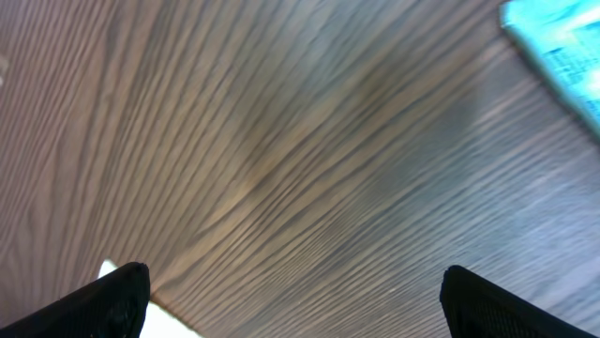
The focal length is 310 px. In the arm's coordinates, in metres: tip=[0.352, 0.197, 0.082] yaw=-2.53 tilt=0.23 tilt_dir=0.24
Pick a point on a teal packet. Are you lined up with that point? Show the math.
Teal packet: at (553, 26)
Going straight down, the gripper lands at: (330, 177)
Offset right in the image ≈ 0.082 m
Offset up in the image ≈ 0.077 m
Image right, in the arm's axes = (cos(yaw), sin(yaw)) = (cos(-2.53), sin(-2.53)) = (-0.819, -0.574)
Image up, in the arm's axes = (-sin(yaw), cos(yaw)) = (0.574, -0.819)
Move = offset right * image right + offset up * image up = 0.082 * (-0.819, -0.574) + 0.077 * (0.574, -0.819) = (-0.023, -0.110) m
Target = tip + move = (0.352, 0.197) + (-0.023, -0.110) = (0.329, 0.087) m
Length of the move = sqrt((-0.023)^2 + (-0.110)^2) = 0.112 m
Lined up (within 0.02 m)? 0.112 >= 0.02, so no
